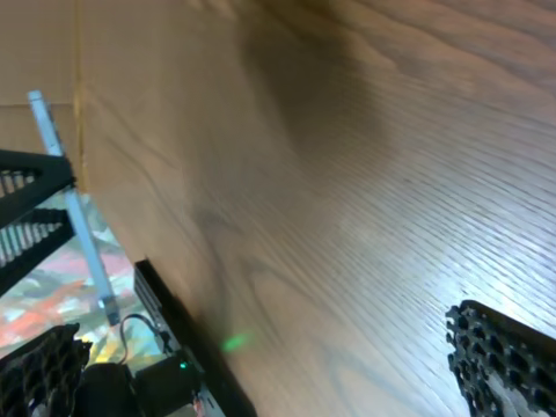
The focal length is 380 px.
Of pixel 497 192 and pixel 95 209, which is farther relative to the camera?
pixel 95 209

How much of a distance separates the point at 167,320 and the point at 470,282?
0.411 meters

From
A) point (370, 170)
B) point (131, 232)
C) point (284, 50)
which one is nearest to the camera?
point (370, 170)

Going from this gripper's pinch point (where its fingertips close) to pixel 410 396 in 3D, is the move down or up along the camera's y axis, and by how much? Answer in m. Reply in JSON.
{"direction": "down", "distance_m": 0.089}

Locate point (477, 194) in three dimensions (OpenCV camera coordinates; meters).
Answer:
(0.100, -0.007, 0.196)

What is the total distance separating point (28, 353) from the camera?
0.072 m

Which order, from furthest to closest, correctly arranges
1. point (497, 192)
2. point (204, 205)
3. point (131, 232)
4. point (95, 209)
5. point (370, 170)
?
point (95, 209) > point (131, 232) > point (204, 205) > point (370, 170) > point (497, 192)

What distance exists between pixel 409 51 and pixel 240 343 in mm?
331

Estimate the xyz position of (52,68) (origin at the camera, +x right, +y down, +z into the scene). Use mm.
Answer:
(-424, -263, 672)

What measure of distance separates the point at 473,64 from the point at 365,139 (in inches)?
2.83

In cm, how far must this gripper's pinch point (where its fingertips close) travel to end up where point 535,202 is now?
15.4

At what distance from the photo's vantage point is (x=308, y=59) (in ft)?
0.864

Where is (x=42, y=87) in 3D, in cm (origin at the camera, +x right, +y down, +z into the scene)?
(-44.8, -23.0, 67.8)

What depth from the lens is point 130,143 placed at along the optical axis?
55.6 cm

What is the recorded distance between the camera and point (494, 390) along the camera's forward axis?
0.086m

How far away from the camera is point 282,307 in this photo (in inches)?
13.44

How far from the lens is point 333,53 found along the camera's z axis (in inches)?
9.72

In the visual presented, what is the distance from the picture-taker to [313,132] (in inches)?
10.71

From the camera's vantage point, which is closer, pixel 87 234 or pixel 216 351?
pixel 87 234

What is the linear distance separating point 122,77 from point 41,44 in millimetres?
248

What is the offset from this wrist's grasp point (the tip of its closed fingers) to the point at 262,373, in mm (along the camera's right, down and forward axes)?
(-10, 136, 293)

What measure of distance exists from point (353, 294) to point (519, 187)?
0.424ft

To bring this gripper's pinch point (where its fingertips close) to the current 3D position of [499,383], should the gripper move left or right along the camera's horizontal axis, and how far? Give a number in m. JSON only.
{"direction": "right", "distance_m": 0.054}

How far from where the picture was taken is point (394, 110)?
22.2 centimetres

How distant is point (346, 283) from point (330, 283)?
0.053 ft

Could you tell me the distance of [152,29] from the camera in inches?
17.00

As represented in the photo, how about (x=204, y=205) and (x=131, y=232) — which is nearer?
(x=204, y=205)
